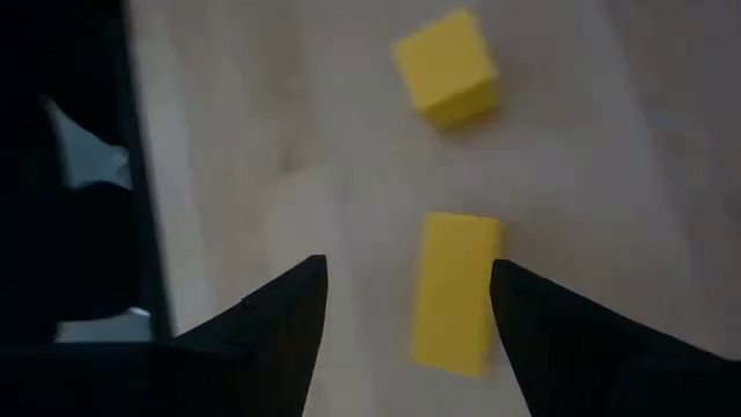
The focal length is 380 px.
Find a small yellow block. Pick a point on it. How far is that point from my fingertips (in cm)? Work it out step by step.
Where the fingertips would meet: pixel (410, 274), depth: about 10.9 cm
Small yellow block: pixel (448, 70), depth: about 13.1 cm
Forward = object depth - fingertip depth = 13.1 - 10.9 = 2.2 cm
Right of the fingertips: about 1.6 cm
Down from the fingertips: about -6.8 cm
Total distance = sqrt(forward^2 + right^2 + down^2) = sqrt(2.2^2 + 1.6^2 + (-6.8)^2) = 7.3 cm
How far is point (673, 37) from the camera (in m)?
0.131
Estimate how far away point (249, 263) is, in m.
0.196
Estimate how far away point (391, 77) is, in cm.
17.1
